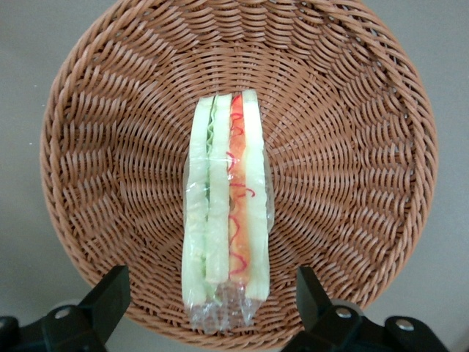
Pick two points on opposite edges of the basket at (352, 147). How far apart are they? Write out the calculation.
Actual size ≈ 29.2 cm
Edge pixels: (41, 175), (436, 175)
Apparent size = 436 - 41 = 395 px
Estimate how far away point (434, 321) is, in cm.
29.3
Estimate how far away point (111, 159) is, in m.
0.252
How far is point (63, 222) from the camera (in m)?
0.222
